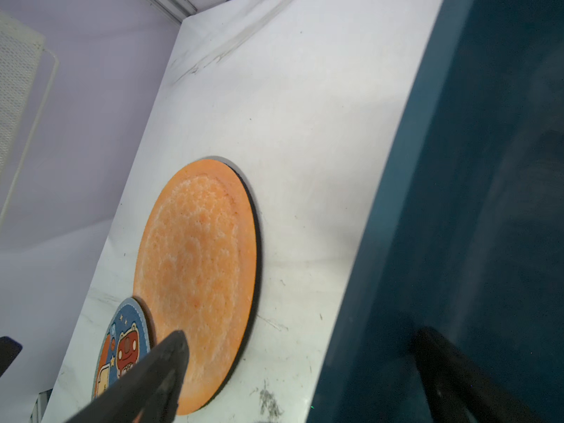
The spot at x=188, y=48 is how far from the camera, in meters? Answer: 0.363
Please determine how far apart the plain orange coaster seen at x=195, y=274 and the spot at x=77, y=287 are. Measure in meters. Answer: 0.379
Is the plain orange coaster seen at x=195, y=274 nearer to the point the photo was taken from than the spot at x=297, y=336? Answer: no
